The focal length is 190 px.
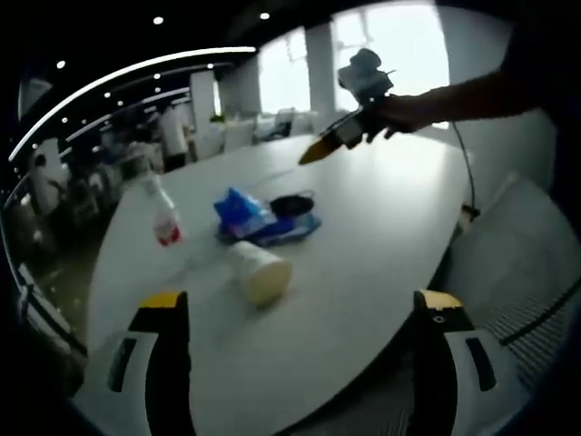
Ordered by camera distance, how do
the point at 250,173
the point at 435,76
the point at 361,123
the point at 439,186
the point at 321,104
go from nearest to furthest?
the point at 361,123, the point at 439,186, the point at 250,173, the point at 435,76, the point at 321,104

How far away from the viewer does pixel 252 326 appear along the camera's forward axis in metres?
0.215

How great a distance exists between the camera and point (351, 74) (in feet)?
0.672

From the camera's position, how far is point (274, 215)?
411 millimetres

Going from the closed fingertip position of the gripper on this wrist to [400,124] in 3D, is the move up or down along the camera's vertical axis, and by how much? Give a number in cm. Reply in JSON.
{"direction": "up", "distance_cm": 18.6}

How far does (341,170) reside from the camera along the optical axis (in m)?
0.694

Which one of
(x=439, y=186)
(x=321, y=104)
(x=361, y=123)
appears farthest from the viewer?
(x=321, y=104)

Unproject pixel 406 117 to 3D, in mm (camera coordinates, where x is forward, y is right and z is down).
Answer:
(220, 154, -137)

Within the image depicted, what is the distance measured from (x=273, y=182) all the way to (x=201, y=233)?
0.307m

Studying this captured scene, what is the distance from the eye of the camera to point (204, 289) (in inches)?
10.49

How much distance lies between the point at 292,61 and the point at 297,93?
69.5 cm

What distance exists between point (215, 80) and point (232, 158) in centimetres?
551.6

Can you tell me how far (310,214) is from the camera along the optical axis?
397 mm

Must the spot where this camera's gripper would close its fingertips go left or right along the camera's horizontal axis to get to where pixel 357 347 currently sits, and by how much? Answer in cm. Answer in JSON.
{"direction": "right", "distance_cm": 7.2}

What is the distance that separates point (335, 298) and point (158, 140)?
9.110 ft

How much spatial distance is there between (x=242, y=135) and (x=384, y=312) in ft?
6.172

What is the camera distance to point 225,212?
0.383 m

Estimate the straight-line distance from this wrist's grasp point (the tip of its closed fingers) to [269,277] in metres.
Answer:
0.120

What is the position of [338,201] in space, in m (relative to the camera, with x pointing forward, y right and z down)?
(0.486, 0.102, -0.031)

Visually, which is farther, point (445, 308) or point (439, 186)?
point (439, 186)

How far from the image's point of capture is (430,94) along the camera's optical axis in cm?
19.4

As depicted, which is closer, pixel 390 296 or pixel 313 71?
pixel 390 296

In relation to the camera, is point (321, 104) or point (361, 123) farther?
point (321, 104)

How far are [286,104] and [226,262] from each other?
152.49 inches

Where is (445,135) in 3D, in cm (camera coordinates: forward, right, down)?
(159.1, 167.2, -88.2)

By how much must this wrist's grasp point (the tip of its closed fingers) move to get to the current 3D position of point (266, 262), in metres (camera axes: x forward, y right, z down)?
(0.107, -0.037, 0.011)

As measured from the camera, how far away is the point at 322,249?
339 millimetres
